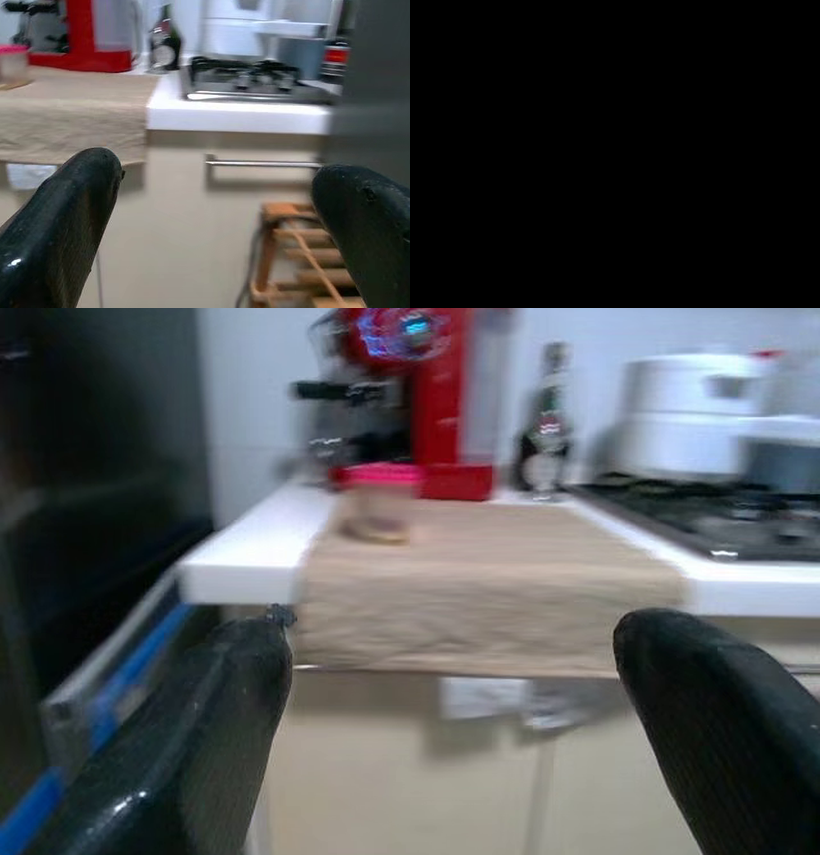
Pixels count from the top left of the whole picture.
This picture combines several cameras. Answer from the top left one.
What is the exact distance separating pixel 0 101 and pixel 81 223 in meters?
0.452

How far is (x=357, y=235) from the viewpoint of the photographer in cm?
8.3

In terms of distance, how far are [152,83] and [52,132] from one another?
262mm

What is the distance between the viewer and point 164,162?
505 mm

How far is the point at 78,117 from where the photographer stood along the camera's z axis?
1.455ft

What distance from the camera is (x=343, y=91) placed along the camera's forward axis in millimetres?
437

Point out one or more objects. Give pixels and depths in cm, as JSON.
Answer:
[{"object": "white counter", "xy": [240, 116], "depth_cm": 47.5}]

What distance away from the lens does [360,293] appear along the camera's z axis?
0.276 ft

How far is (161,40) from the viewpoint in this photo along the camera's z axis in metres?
0.802

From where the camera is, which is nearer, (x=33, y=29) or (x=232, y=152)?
(x=232, y=152)

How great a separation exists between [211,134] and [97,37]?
1.415 ft

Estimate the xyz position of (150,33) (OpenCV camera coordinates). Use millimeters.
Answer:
(-140, -310, 794)

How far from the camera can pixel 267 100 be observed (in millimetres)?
521

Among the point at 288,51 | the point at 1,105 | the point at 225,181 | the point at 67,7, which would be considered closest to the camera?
the point at 1,105

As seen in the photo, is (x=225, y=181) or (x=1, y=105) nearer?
(x=1, y=105)

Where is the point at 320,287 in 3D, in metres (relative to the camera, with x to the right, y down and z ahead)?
(0.140, 0.162, 0.393)

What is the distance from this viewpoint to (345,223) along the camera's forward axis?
0.288 feet

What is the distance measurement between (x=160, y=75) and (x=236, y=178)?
0.375 metres
